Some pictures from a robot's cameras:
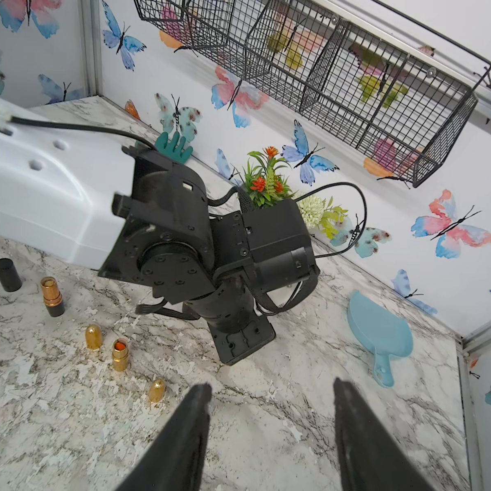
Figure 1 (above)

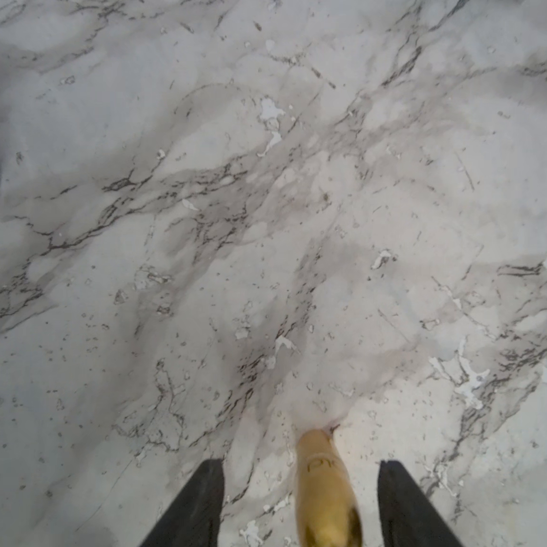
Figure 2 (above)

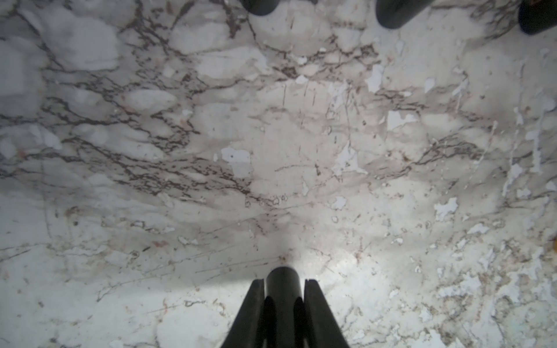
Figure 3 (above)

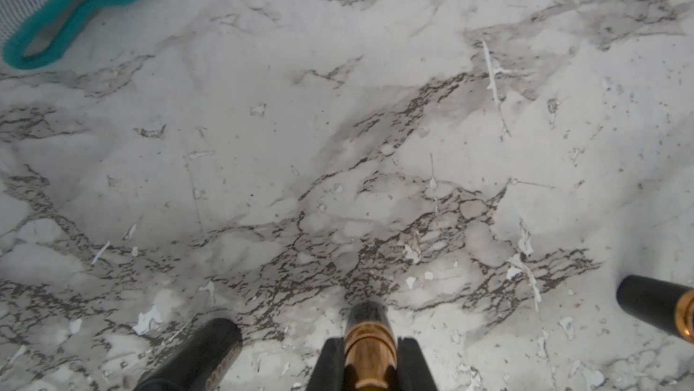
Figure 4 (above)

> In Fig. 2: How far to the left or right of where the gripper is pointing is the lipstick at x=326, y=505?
right by 0.7 cm
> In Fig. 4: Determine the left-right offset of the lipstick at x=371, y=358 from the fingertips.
right by 0.2 cm
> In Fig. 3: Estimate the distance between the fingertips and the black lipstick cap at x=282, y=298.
0.8 cm
